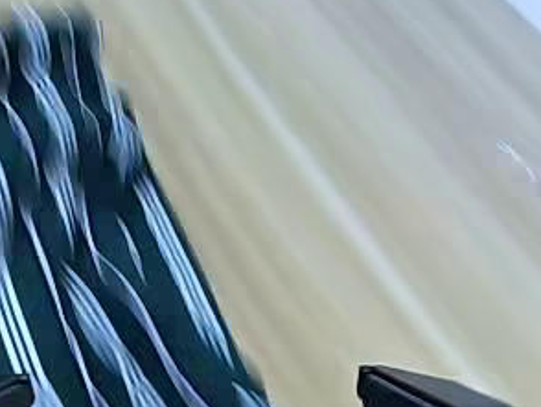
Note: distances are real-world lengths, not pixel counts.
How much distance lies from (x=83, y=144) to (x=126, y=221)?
4.4 cm

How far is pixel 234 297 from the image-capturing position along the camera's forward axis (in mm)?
240

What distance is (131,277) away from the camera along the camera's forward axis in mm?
219

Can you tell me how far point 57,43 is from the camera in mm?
298

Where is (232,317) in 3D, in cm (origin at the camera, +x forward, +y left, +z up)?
(23.1, 1.6, -4.8)

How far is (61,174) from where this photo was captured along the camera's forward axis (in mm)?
237

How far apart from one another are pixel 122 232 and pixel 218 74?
6.14 inches

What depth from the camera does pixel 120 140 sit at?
0.27 m

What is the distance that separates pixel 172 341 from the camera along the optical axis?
20.6cm

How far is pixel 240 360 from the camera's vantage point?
21.6cm

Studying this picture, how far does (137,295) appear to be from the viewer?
0.700ft

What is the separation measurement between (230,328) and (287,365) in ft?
0.09

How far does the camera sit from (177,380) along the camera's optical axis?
19.5 cm

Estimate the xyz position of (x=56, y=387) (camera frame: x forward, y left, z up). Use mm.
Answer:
(172, 71, -60)

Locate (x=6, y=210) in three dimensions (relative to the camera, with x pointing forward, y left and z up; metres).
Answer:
(0.209, 0.101, -0.002)
